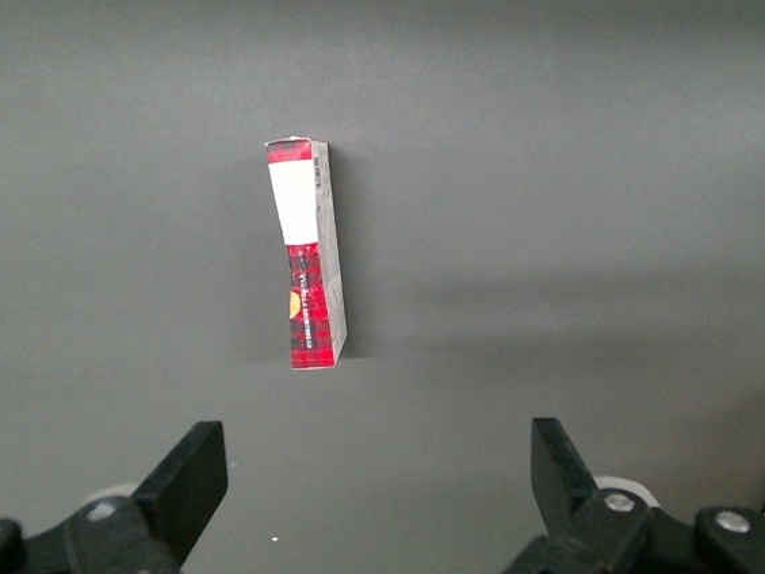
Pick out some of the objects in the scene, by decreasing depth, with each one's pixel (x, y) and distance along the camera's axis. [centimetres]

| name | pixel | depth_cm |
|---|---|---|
| white plastic object | [635, 488] | 58.7 |
| red and white box | [298, 167] | 43.5 |

